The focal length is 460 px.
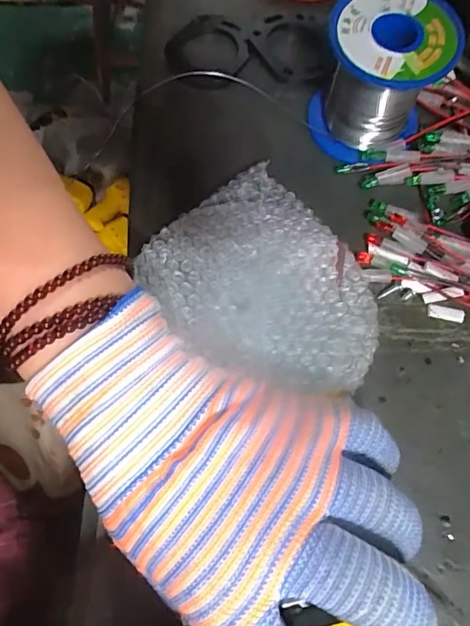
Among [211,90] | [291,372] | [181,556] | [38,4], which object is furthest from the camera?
[38,4]

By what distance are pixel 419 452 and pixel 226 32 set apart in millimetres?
286

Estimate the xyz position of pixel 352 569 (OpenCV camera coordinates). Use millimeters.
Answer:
(34, 75, 135)

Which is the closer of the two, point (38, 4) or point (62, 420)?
point (62, 420)

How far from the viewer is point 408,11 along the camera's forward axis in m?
0.24

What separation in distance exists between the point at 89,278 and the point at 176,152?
0.471 feet

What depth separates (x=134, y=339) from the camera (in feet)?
0.56

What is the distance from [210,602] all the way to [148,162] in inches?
9.23

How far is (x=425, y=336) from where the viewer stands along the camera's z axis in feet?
0.79

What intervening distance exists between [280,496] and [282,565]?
0.064ft

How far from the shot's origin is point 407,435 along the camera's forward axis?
226 millimetres

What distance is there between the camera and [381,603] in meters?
0.13

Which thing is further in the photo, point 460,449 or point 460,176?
point 460,176

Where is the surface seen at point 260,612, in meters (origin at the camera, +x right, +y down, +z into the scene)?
(0.008, 0.091, 0.140)

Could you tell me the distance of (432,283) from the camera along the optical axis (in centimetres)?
24.8

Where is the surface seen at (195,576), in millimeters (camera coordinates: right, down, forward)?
(-12, 80, 140)

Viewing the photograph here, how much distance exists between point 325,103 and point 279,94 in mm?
29

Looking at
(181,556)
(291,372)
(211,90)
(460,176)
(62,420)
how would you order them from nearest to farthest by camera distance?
(181,556) → (62,420) → (291,372) → (460,176) → (211,90)

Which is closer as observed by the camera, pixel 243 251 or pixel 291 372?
pixel 291 372

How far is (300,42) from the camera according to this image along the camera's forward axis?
30.7cm

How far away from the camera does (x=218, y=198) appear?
24.6 centimetres

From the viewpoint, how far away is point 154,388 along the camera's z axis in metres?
0.17

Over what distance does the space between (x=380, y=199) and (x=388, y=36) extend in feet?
0.27
